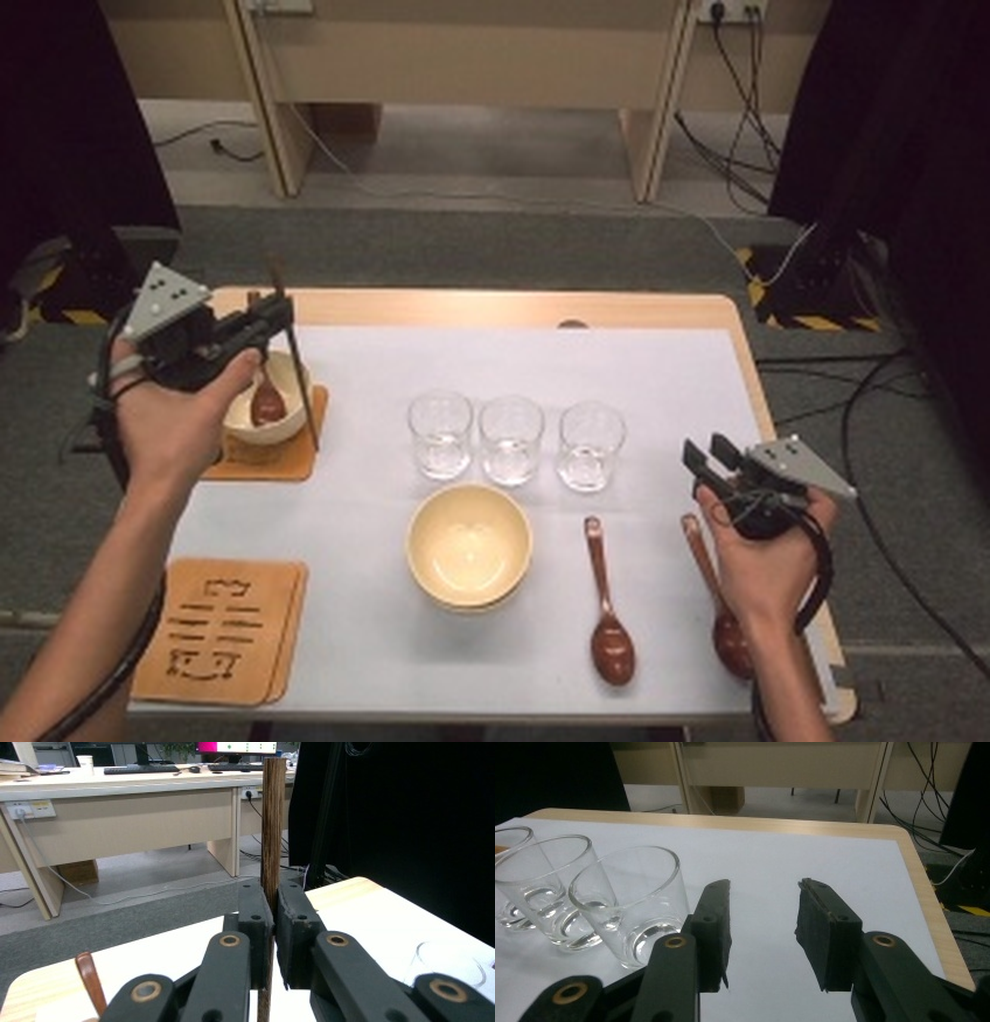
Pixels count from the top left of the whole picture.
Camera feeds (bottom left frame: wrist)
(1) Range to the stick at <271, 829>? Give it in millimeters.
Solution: About 95 millimeters.
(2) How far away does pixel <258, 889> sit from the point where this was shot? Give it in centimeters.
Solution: The depth is 10.4 centimeters.
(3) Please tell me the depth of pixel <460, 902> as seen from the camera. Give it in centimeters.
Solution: I'd say 109.6 centimeters.
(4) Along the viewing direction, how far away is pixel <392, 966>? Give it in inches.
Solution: 16.6 inches, roughly.
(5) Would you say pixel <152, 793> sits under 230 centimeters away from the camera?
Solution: Yep.
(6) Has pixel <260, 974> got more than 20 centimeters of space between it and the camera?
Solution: Nope.
